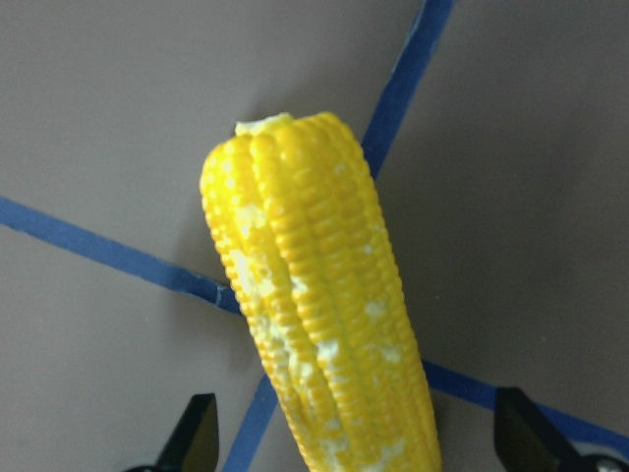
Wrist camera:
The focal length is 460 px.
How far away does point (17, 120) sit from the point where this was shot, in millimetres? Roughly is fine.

approximately 157 millimeters

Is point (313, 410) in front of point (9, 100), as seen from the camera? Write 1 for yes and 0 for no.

1

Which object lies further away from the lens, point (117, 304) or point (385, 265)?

point (117, 304)

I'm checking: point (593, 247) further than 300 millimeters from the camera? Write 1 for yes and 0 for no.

0

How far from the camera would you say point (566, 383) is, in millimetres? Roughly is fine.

approximately 181 millimeters

